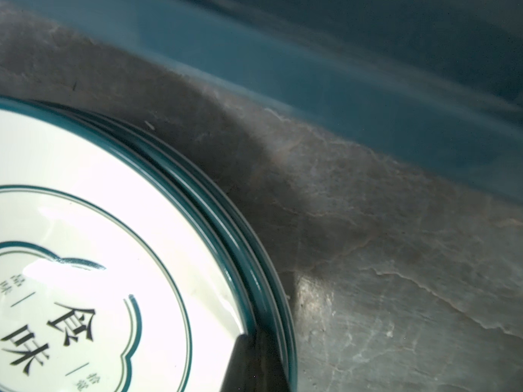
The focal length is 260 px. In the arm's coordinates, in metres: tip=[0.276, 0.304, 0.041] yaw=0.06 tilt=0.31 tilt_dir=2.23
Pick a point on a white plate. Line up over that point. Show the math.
White plate: pixel (74, 320)
Going straight down, the gripper lands at: (261, 296)
Offset right in the image: about -0.084 m
Offset up in the image: about -0.006 m
Image right, in the arm's axes = (cos(yaw), sin(yaw)) = (cos(0.06), sin(0.06)) = (0.998, 0.060)
Image up, in the arm's axes = (-sin(yaw), cos(yaw)) = (-0.060, 0.998)
Move = offset right * image right + offset up * image up = -0.084 * (0.998, 0.060) + (-0.006) * (-0.060, 0.998) = (-0.083, -0.011) m
New position = tip + move = (0.276, 0.304) + (-0.083, -0.011) = (0.193, 0.293) m
Length of the move = sqrt((-0.083)^2 + (-0.011)^2) = 0.084 m
Already lined up (within 0.02 m)? 0.084 >= 0.02, so no
